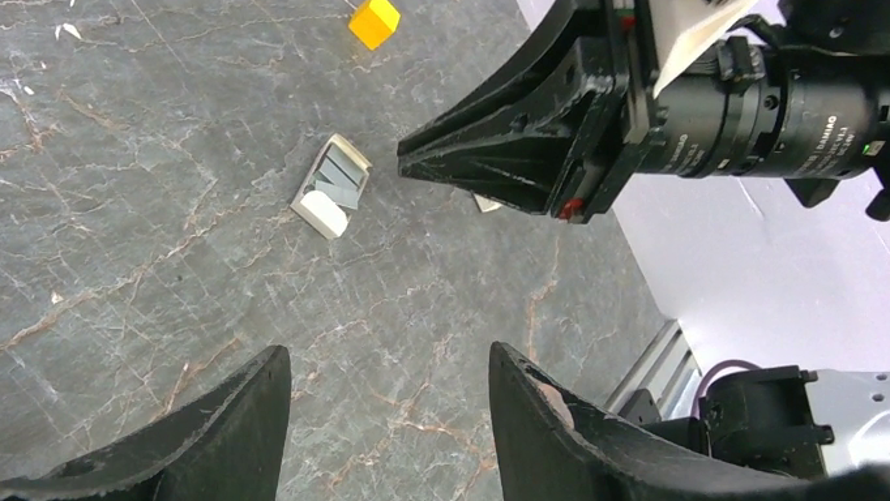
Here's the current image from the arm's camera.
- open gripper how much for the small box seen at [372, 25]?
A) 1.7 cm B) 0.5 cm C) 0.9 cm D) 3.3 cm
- D) 3.3 cm
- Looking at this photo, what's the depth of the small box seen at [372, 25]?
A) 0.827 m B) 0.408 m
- B) 0.408 m
